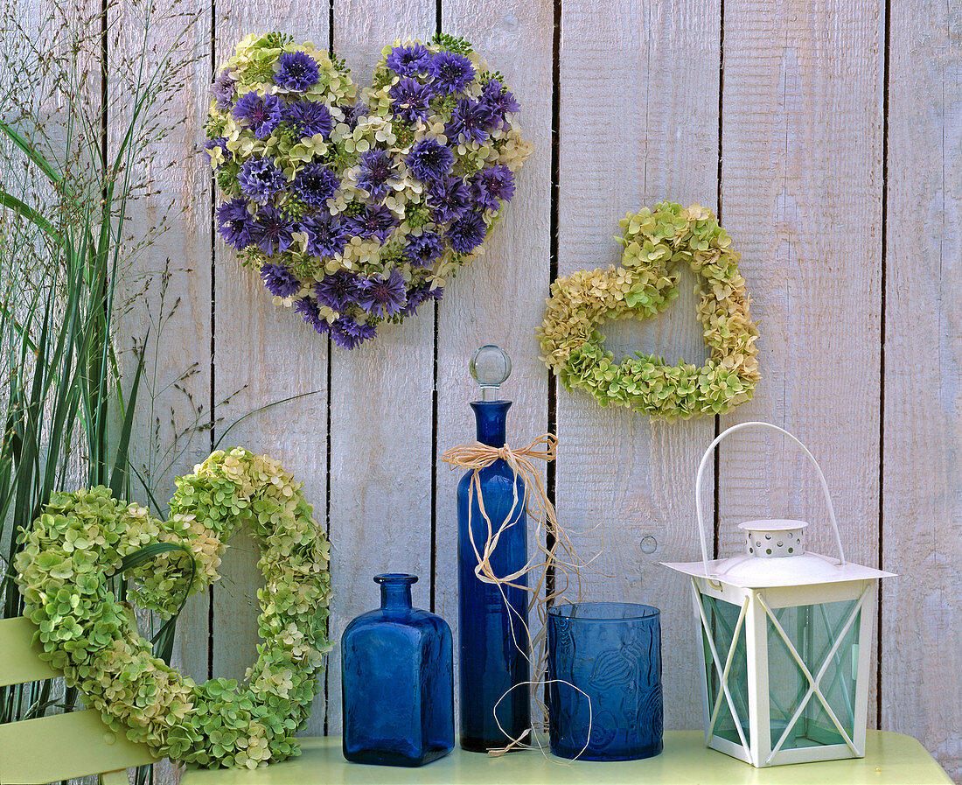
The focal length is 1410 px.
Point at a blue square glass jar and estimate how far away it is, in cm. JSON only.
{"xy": [396, 681], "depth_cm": 116.6}
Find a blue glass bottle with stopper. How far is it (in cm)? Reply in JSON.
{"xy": [492, 600], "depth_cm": 120.3}
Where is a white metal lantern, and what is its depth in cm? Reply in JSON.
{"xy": [781, 640], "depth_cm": 116.1}
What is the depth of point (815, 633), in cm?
117.3
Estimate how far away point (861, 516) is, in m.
1.313
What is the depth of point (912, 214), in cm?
131.8
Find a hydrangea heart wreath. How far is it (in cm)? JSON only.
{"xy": [359, 174], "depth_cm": 122.6}
